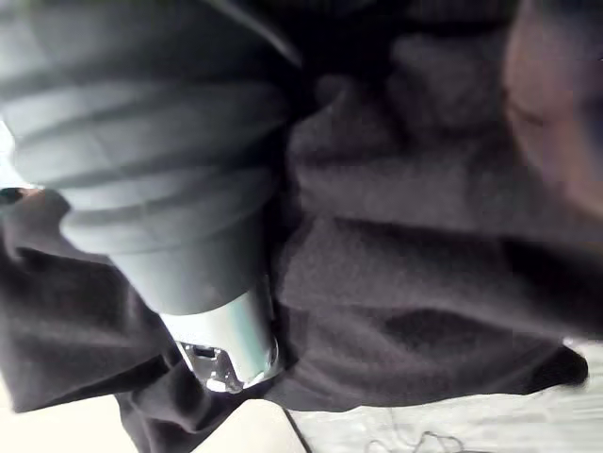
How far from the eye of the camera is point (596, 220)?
0.329 feet
